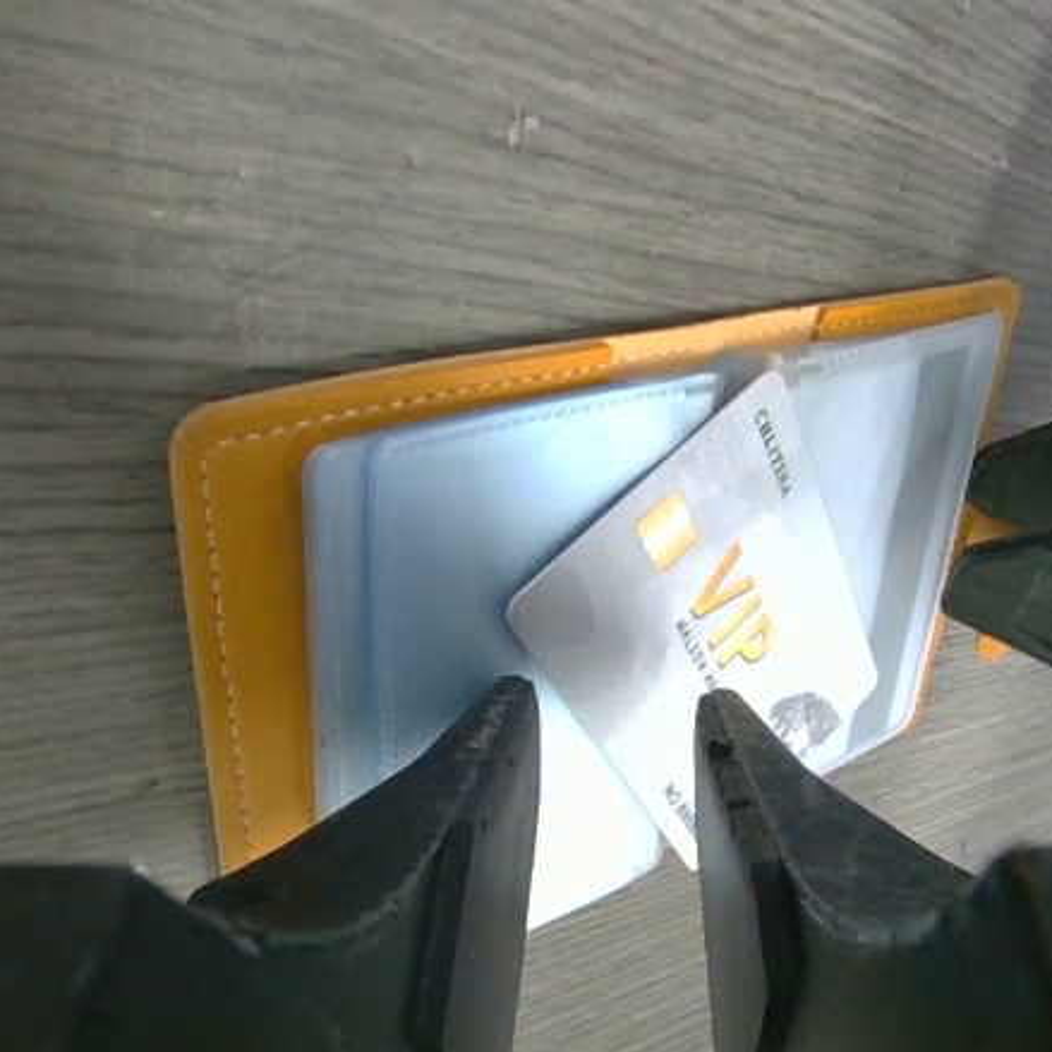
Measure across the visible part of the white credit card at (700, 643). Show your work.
Physical span: about 5.3 cm
Edges: (590, 732), (833, 537)
Span in pixels = sqrt((833 - 590)^2 + (732 - 537)^2) = 312 px
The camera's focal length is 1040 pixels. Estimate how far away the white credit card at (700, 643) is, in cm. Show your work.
Depth = focal length * physical span / span in pixels = 1040 * 5.3 / 312 = 17.7 cm
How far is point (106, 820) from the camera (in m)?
0.126
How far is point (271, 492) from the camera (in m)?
0.115
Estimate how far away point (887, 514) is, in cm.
18.8
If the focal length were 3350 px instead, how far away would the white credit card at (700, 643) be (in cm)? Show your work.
Depth = focal length * physical span / span in pixels = 3350 * 5.3 / 312 = 56.9 cm
